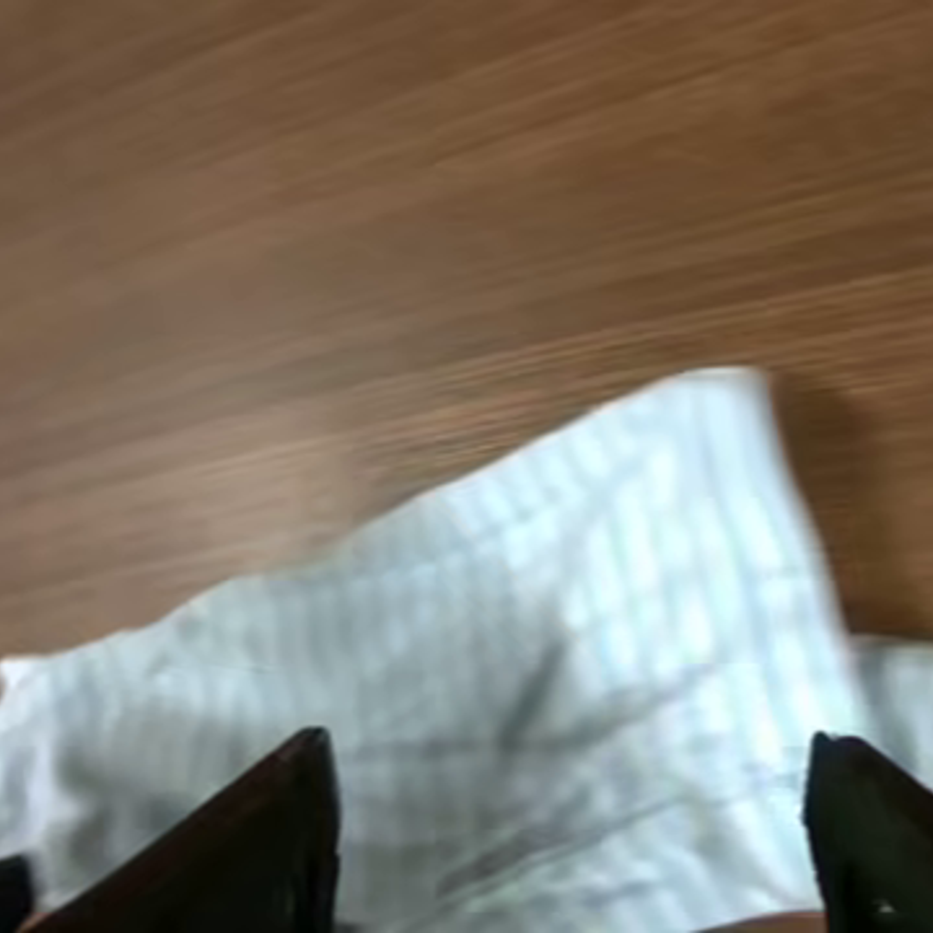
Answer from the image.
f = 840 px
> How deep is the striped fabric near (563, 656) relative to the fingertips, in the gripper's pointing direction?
0.108 m
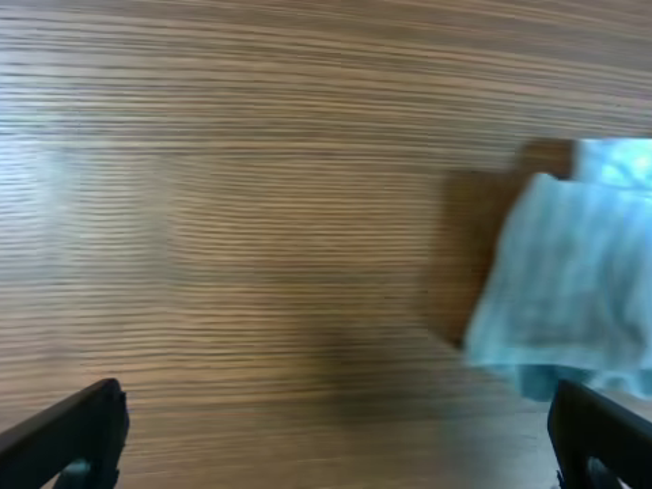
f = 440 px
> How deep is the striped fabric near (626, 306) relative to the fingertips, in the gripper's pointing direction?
0.083 m
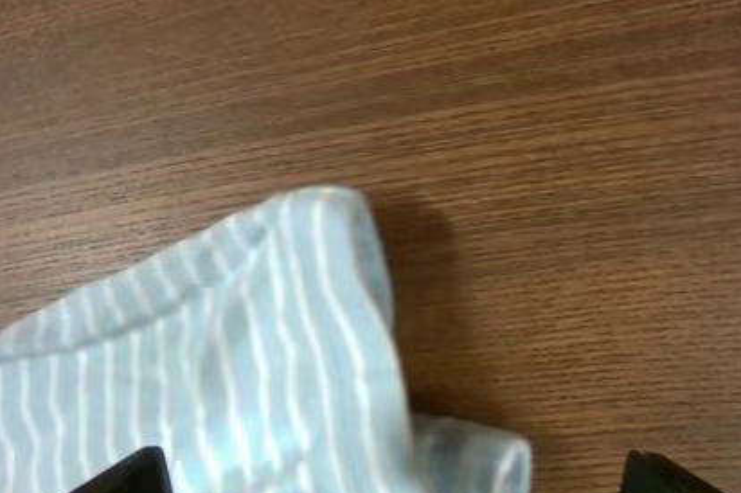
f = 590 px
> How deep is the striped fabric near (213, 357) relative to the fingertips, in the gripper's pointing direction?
0.079 m
